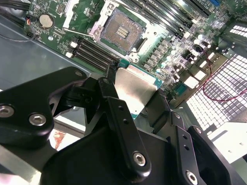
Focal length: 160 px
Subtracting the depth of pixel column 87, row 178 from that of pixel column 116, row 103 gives 1.4 inches.
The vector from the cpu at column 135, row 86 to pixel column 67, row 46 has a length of 7.1 inches.
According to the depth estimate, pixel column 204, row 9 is 9.2 inches from the camera.
